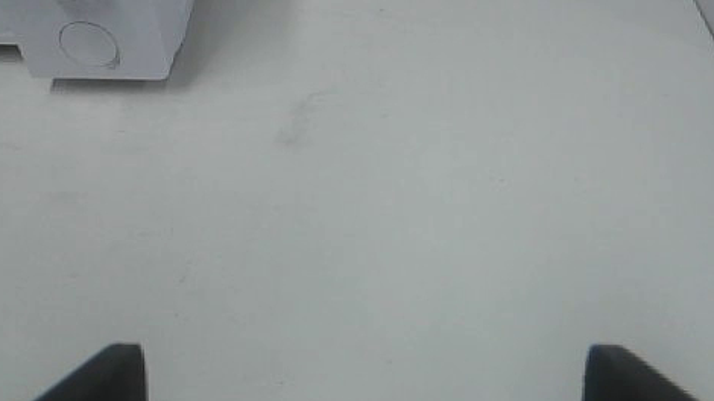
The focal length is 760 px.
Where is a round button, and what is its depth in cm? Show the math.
Location: (90, 46)
Opposite edges: (60, 44), (116, 44)
Size in the image = 116 − 60 = 56 px
Physical size ≈ 3.6 cm
Distance = focal length × physical size / size in the image = 760 × 3.6 / 56 = 48.9 cm
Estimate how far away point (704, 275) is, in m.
0.437
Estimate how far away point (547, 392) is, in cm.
38.5
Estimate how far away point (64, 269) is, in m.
0.431
